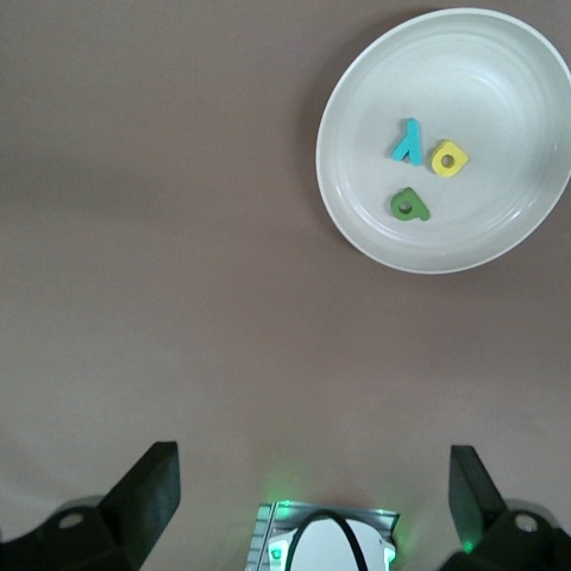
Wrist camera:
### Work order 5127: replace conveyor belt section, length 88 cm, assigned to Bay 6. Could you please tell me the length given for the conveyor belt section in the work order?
The length given is 88 cm.

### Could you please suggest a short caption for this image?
Colourful toy letters on a white plate

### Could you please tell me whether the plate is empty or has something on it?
It has items on it

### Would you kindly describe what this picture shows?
A white plate holding a blue, a yellow and a green letter-shaped piece sits on a plain greyish-brown surface, with black gripper fingers and a green-lit device at the bottom edge.

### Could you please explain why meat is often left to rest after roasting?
Resting lets the juices settle back through the meat, so it stays moister when sliced.

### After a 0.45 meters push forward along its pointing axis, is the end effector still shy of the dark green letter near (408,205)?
no

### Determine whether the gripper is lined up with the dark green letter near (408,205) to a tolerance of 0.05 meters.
no

